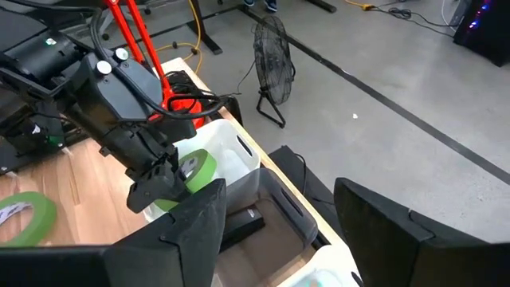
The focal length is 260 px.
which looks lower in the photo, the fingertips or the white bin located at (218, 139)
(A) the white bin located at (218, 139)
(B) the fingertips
(B)
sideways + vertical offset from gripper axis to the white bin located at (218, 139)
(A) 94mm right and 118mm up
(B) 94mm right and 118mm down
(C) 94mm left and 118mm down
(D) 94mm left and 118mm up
(C)
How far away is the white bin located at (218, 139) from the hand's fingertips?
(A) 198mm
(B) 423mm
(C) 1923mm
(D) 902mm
(B)
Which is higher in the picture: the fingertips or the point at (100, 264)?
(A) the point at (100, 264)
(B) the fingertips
(B)
